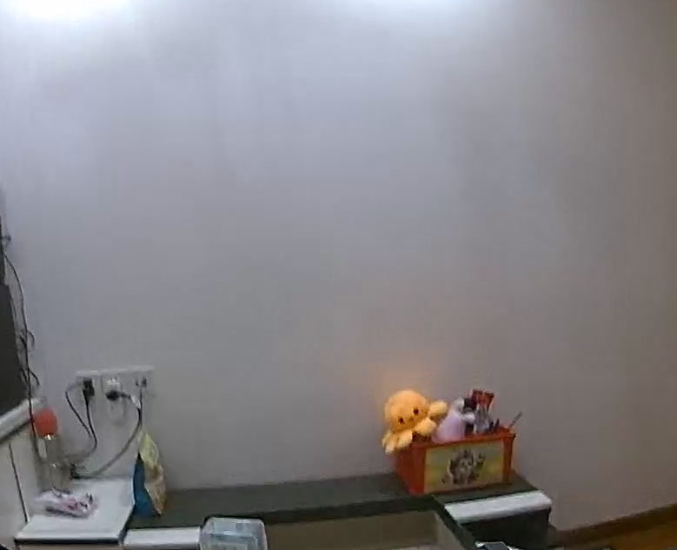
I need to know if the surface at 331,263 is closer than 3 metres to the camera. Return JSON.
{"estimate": true}
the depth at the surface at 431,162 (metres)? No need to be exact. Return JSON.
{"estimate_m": 1.63}
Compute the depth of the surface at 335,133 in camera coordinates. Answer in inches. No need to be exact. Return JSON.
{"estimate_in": 62}
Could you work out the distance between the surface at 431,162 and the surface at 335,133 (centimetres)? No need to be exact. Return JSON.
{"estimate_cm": 31}
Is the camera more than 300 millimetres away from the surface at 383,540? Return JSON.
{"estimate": true}
